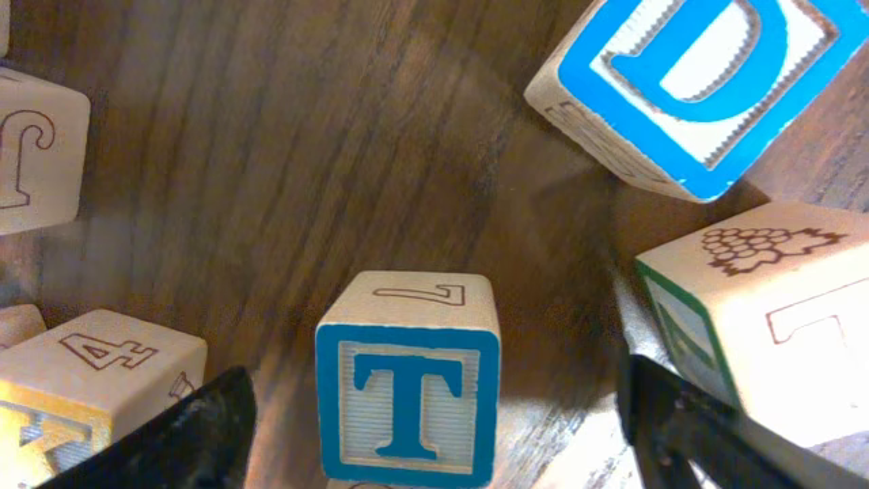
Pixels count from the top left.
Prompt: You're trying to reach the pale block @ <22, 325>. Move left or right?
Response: Should be left.

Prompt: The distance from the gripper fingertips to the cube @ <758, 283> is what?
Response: About 6.4 centimeters.

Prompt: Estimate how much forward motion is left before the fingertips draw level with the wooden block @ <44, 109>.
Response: Looks like 1.8 centimeters.

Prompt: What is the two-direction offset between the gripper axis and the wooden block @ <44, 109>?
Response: The sideways and vertical offset from the gripper's axis to the wooden block @ <44, 109> is 7.7 centimeters left and 5.9 centimeters up.

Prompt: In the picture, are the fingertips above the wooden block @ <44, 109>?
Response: No.

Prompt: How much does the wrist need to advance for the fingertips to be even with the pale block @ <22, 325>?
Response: About 1.4 centimeters.

